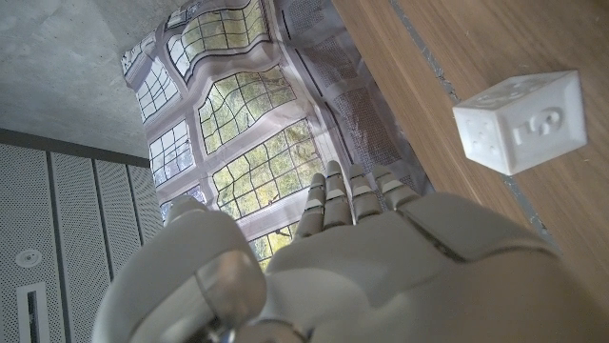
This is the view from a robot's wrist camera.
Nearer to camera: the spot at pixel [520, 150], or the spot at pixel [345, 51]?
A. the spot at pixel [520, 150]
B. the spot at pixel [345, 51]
A. the spot at pixel [520, 150]
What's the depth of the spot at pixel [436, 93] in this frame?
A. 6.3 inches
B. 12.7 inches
B. 12.7 inches
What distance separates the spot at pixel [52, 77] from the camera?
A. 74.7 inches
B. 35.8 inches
B. 35.8 inches
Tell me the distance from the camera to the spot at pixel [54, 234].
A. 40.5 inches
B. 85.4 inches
A. 40.5 inches
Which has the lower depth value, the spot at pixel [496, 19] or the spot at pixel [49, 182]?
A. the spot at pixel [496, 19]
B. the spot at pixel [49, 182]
A. the spot at pixel [496, 19]
